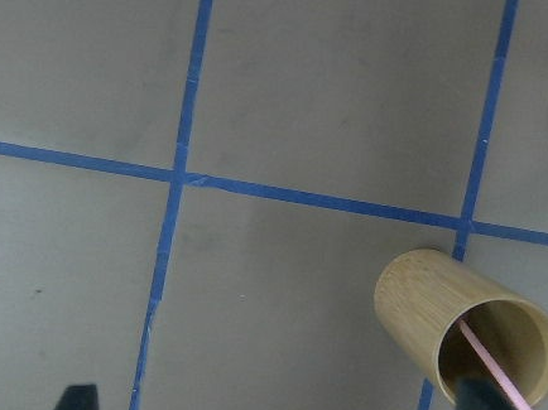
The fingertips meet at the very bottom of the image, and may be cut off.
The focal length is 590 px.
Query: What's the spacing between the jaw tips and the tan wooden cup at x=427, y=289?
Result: 273 mm
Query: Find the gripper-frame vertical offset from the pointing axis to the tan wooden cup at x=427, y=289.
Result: 43 mm down
